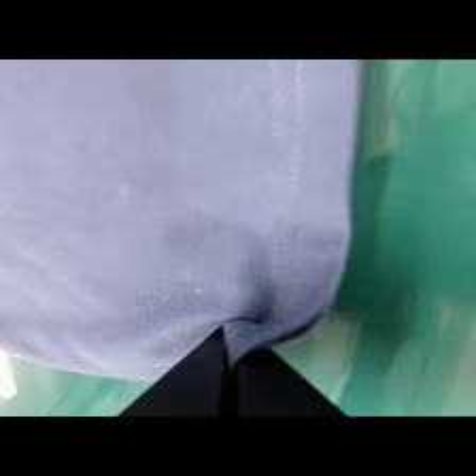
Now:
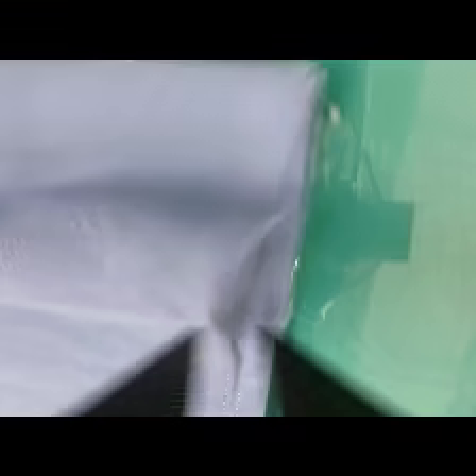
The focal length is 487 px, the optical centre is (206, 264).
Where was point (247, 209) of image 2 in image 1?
out of view
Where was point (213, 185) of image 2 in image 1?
out of view
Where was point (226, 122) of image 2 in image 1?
out of view
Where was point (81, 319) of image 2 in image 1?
out of view
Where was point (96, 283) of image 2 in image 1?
out of view
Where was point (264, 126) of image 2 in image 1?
out of view
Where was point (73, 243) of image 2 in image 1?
out of view
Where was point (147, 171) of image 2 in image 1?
out of view
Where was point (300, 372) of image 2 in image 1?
on the gripper
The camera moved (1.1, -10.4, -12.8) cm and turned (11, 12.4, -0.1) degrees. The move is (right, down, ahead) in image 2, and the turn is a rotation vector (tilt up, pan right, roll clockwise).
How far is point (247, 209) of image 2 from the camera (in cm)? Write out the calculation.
Match in image 1: out of view, so can't triangulate
Depth ≈ 21.1 cm
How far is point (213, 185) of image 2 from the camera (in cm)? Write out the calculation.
Match in image 1: out of view, so can't triangulate
Depth ≈ 20.8 cm
